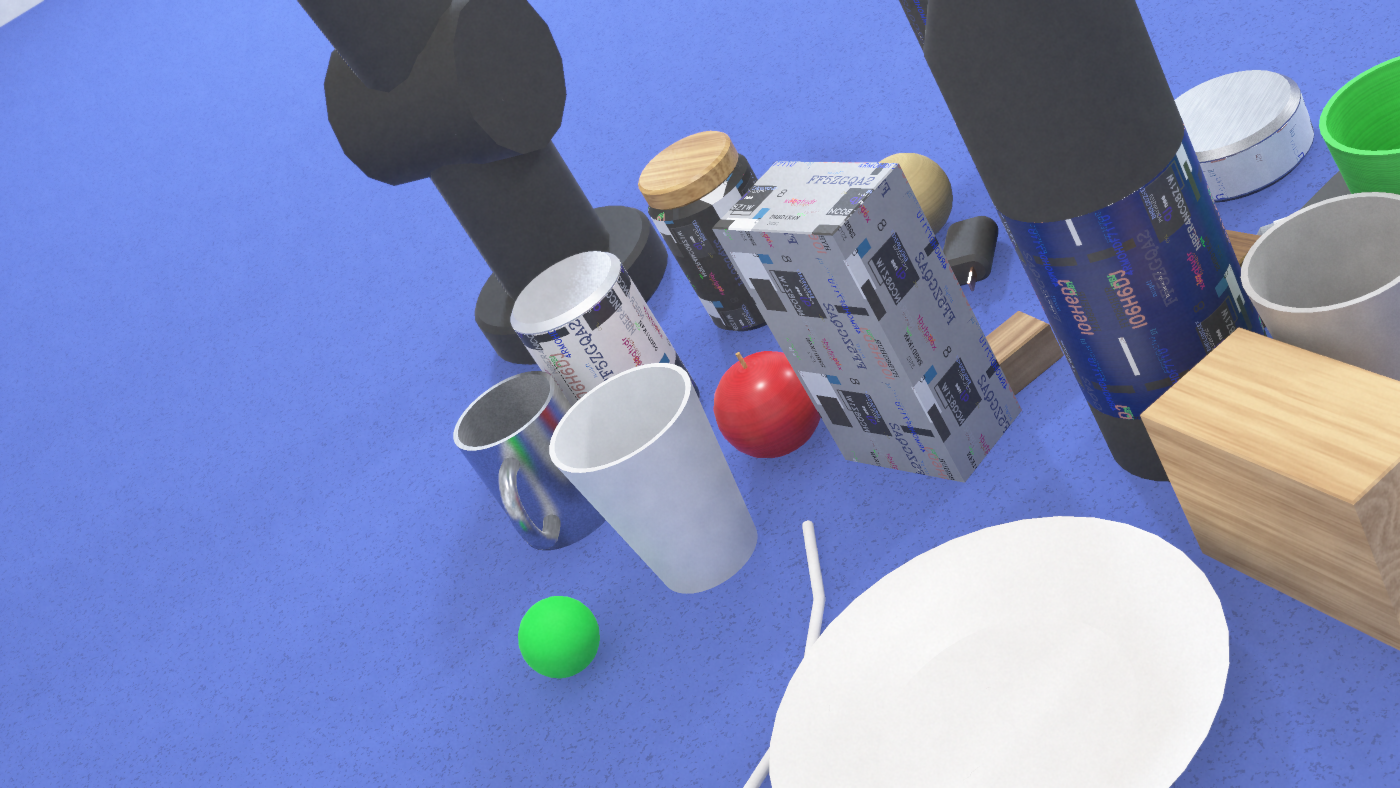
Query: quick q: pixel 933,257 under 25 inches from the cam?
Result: No.
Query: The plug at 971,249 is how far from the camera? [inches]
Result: 40.6 inches.
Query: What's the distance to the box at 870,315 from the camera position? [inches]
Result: 33.3 inches.
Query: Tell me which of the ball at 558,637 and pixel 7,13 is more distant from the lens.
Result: Pixel 7,13.
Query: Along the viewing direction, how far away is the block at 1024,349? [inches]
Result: 36.6 inches.
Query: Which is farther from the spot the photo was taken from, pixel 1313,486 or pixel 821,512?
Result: Pixel 821,512.
